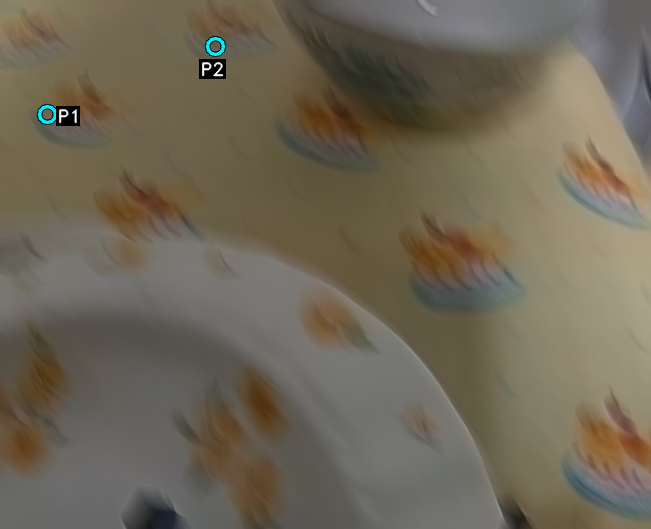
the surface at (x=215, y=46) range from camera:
26.2 centimeters
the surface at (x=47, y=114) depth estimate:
24.2 centimeters
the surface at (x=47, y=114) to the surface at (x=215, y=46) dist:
8.5 centimeters
